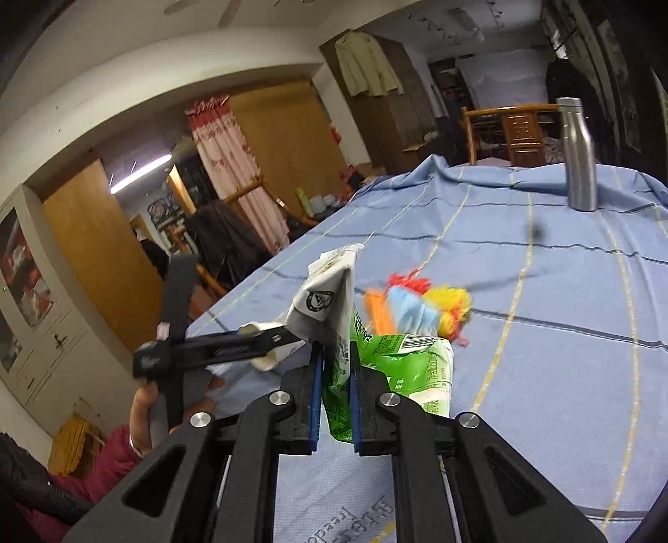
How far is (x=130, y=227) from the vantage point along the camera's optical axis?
49.81 inches

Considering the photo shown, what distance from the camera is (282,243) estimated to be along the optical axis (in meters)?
2.084

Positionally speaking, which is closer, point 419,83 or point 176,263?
point 176,263

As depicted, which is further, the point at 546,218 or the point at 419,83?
the point at 419,83

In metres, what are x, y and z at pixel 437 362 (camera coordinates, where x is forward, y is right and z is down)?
(0.131, 0.057, 0.044)

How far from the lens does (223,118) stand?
1.559m

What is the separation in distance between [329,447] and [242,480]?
0.569 feet

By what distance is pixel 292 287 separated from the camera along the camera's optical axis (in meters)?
0.461

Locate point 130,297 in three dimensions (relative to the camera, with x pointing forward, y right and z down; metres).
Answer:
(1.308, -1.373, 0.089)

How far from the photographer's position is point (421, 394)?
0.120 meters

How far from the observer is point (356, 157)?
8.162ft

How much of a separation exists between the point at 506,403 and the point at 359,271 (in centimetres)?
30.3

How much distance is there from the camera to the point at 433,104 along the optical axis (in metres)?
3.632

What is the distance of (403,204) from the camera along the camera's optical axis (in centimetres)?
60.9

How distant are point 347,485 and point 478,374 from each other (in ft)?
0.471

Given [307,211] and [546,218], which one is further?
[307,211]

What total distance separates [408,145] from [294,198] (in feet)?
4.068
